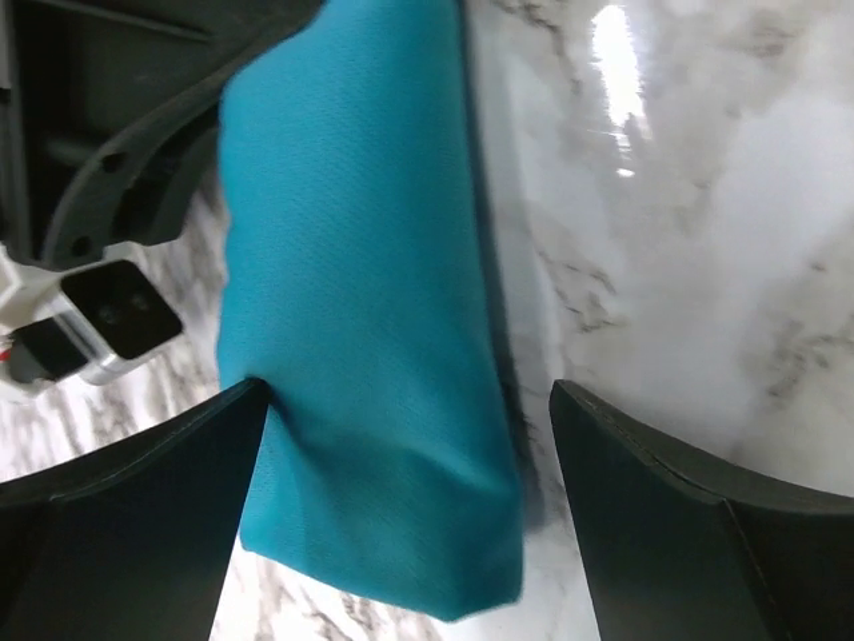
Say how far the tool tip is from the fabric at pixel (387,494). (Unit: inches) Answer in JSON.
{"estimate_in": 1.1}

